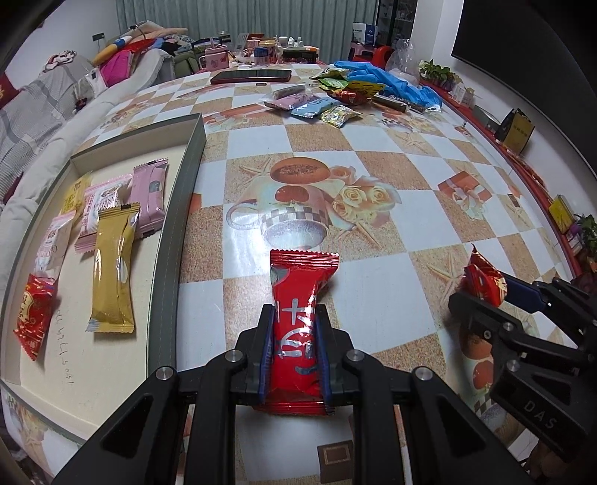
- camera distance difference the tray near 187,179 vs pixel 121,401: 7.1 cm.
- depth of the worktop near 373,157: 21.3 cm.
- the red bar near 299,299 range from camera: 11.2 cm.
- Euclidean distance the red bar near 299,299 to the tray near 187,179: 12.6 cm.
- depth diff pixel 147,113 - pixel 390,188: 10.1 cm.
